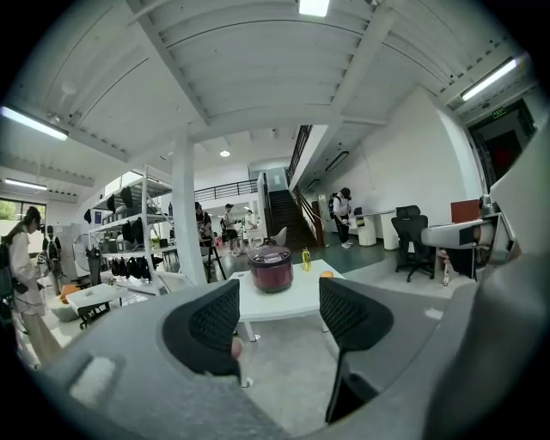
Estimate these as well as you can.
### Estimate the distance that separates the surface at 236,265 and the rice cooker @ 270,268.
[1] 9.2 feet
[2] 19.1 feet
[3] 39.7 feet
[1]

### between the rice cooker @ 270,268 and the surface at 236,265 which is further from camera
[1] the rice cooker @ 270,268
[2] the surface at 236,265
[2]

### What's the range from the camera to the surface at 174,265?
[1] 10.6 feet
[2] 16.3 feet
[1]

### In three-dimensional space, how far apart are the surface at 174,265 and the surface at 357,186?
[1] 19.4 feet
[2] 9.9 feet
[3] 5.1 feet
[1]

